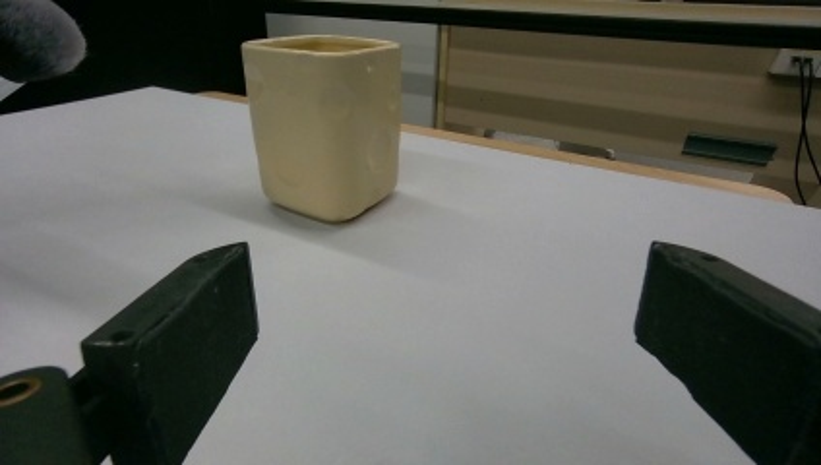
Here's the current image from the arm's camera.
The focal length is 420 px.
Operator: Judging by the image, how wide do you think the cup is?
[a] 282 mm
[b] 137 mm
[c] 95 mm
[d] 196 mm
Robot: c
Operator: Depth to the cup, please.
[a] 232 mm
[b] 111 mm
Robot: a
